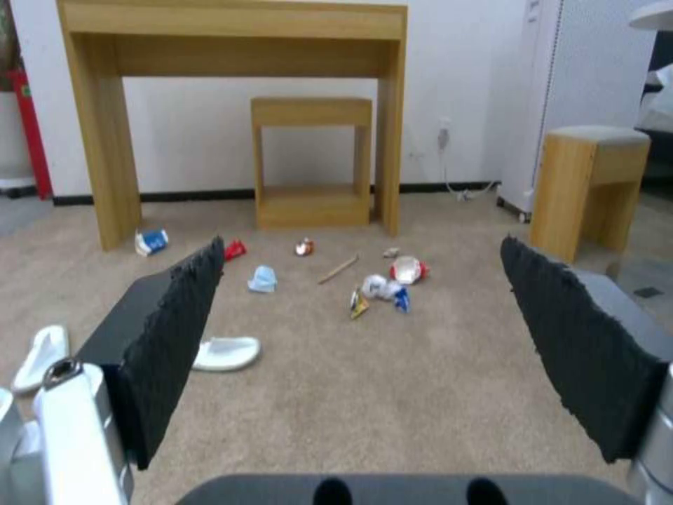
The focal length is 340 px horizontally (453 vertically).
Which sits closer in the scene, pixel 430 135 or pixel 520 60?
pixel 520 60

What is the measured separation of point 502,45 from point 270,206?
167.2 cm

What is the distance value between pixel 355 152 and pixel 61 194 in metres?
1.777

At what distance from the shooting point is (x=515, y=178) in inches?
74.30

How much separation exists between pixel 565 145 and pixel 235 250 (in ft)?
4.808

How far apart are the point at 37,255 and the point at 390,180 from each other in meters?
1.617

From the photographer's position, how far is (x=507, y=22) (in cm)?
208.7

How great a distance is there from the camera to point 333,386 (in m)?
0.858

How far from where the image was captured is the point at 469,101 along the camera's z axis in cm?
218.9

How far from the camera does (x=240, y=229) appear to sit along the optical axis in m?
1.715

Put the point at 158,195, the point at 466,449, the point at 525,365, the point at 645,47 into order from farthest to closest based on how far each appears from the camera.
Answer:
the point at 158,195, the point at 645,47, the point at 525,365, the point at 466,449

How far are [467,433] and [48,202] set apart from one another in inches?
99.71

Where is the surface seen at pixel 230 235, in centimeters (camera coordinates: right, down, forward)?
(-52.9, -6.1, 166.4)

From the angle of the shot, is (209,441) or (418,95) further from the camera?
(418,95)

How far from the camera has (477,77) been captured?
2.156 meters

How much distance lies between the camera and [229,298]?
3.908 feet

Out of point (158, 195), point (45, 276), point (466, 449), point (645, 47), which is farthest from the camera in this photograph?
point (158, 195)

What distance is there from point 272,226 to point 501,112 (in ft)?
5.380

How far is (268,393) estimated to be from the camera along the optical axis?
32.89 inches

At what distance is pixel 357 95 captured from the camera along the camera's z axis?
2.098 metres

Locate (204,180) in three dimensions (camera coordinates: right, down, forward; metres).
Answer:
(-0.835, -0.335, 2.095)

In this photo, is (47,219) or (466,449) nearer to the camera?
(466,449)

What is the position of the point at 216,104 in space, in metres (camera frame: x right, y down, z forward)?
(-0.727, -0.662, 2.000)
